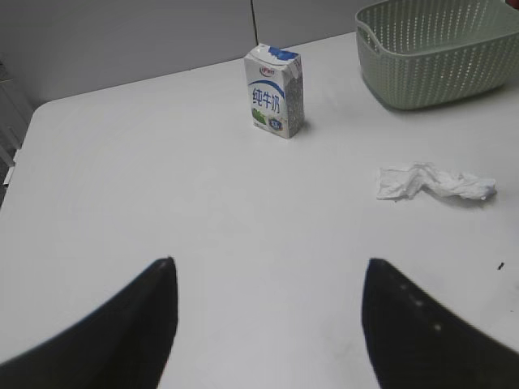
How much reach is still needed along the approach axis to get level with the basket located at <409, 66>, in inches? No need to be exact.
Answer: 16
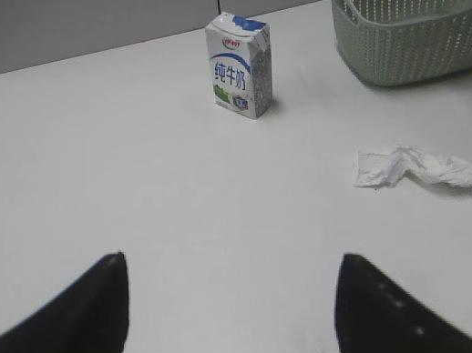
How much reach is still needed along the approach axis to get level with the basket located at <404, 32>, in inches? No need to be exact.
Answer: 16
